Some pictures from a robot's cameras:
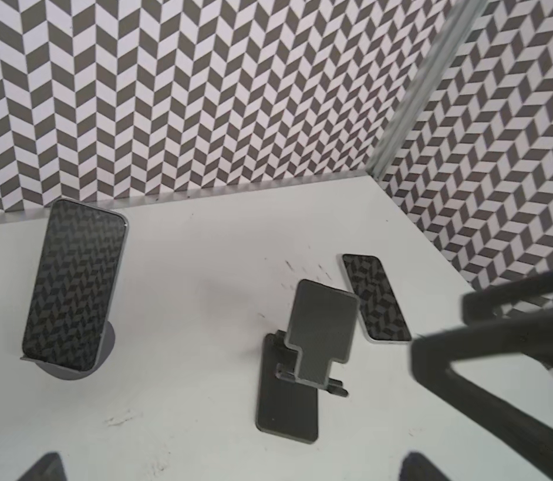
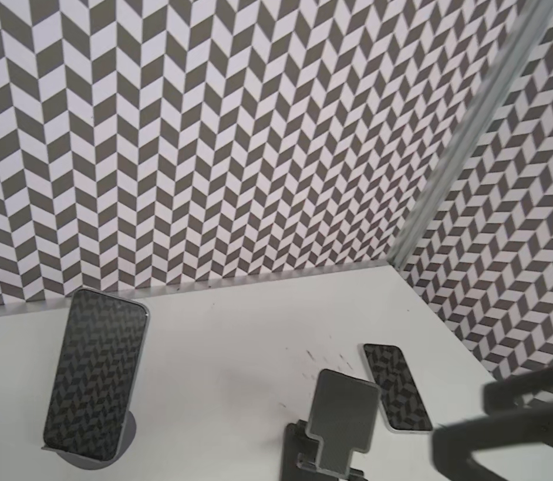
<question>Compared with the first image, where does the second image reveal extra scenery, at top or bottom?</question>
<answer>top</answer>
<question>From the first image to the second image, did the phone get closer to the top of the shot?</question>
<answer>no</answer>
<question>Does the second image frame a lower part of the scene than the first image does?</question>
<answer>no</answer>
